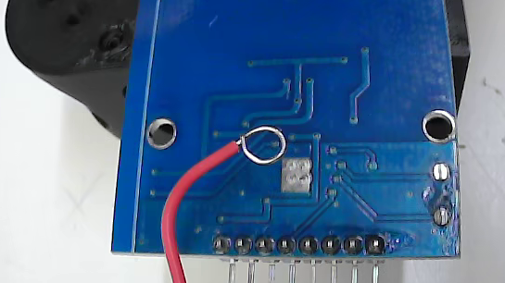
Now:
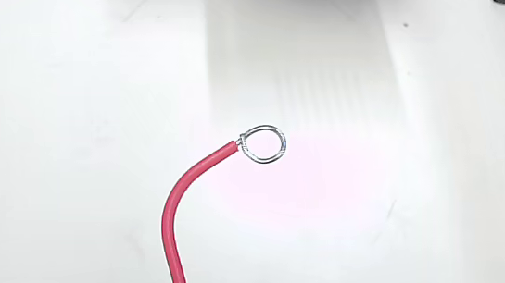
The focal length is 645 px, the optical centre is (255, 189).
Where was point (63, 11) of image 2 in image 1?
[15, 185]
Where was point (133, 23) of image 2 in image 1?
[85, 214]
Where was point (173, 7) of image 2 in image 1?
hidden
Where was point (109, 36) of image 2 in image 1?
[60, 231]
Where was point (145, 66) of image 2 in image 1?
[96, 282]
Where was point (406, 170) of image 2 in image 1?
out of view
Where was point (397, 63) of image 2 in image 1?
out of view
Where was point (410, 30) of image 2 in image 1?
hidden
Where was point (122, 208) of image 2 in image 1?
out of view
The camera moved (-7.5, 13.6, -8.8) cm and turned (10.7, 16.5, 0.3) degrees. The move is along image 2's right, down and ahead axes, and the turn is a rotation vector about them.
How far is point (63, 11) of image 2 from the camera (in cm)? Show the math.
Same point in image 1: (15, 185)
Lens distortion: too large to triangulate
Depth ≈ 30.5 cm
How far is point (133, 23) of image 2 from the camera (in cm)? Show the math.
Same point in image 1: (85, 214)
Lens distortion: too large to triangulate
Depth ≈ 30.2 cm
